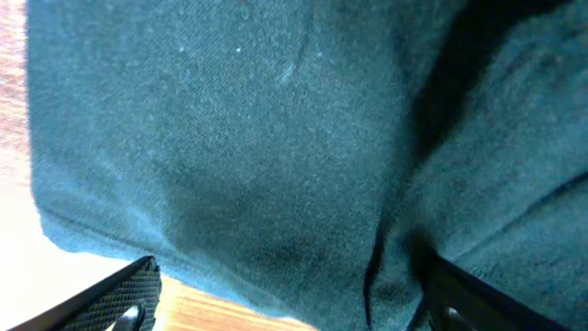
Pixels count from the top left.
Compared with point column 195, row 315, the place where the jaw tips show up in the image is higher.
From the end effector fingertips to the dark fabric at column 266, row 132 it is 5cm.
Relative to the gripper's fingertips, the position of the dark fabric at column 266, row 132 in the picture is higher.
